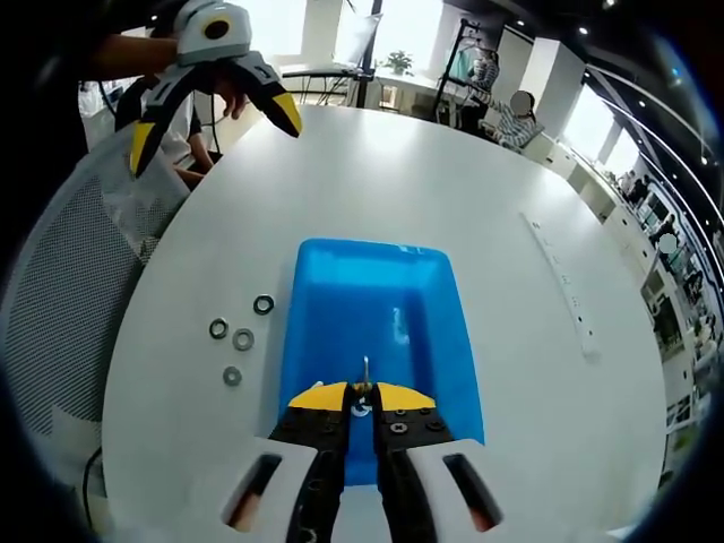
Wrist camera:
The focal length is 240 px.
Between the spot at pixel 444,455 and the spot at pixel 367,165, the one closer to the camera is the spot at pixel 444,455.
Of the spot at pixel 310,94 and the spot at pixel 175,253, the one sitting further away is the spot at pixel 310,94.
The camera sees the spot at pixel 559,227 at a depth of 40 cm.
The image puts the spot at pixel 324,401 at a depth of 9 cm.
Straight-line distance, the spot at pixel 559,227 to the spot at pixel 317,282: 53 cm.
Measured in 3D, the distance from the spot at pixel 444,455 to the spot at pixel 310,94 is 445 cm.
In the real scene, the spot at pixel 175,253 and the spot at pixel 324,401 are separated by 25 cm, point to point.
